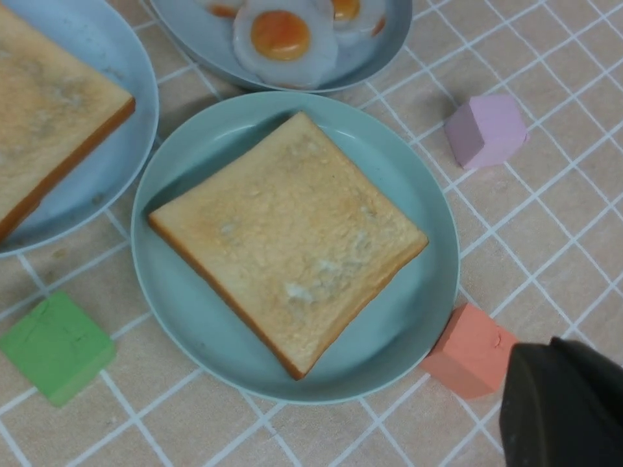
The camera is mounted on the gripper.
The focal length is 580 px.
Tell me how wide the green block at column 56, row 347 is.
4.2cm
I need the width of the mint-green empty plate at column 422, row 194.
18.4cm
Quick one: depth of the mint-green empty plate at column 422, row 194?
36.7cm
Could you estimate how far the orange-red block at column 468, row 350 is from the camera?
30.8cm
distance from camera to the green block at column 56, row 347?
25.5cm
